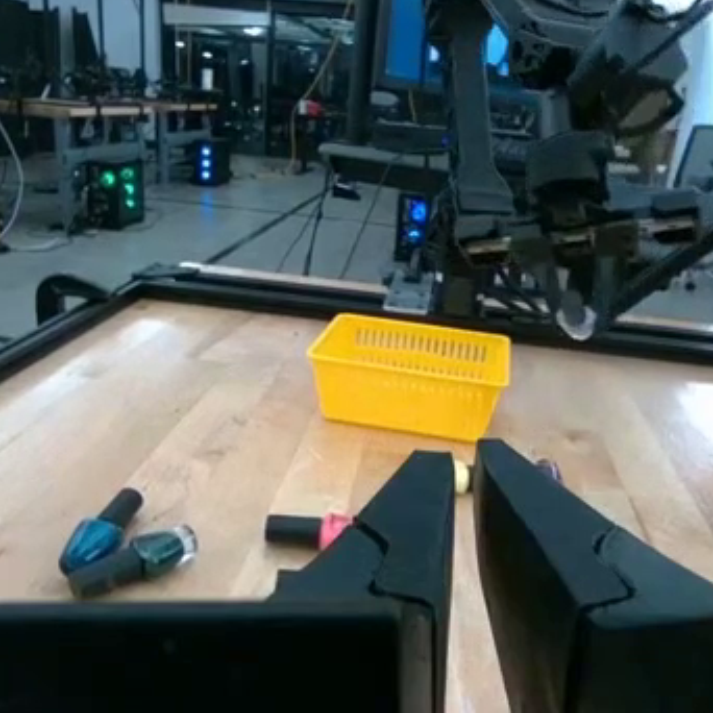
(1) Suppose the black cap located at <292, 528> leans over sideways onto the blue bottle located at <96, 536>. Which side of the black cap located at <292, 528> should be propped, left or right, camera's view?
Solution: left
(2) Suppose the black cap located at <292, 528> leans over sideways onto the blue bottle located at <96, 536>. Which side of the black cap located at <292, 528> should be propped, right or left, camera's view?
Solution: left
